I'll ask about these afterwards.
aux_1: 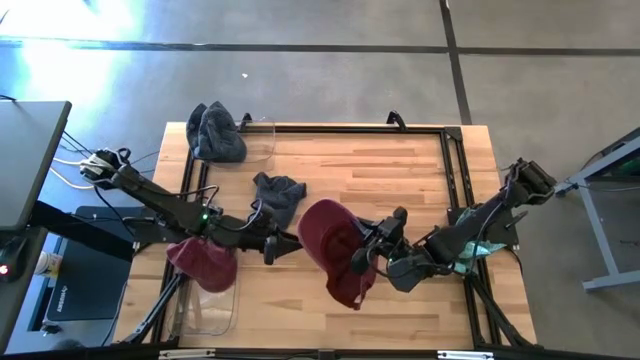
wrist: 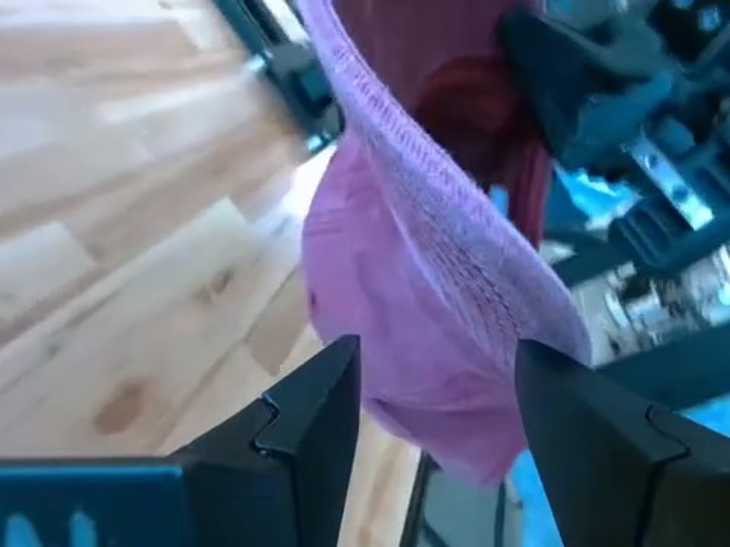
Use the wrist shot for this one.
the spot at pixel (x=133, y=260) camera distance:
34.2 centimeters
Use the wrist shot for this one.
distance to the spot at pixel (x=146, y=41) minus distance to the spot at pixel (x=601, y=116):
24.5 centimeters
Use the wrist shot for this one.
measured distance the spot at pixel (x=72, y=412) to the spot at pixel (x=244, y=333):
13.5 centimeters
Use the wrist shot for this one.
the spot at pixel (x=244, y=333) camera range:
38.9 centimeters
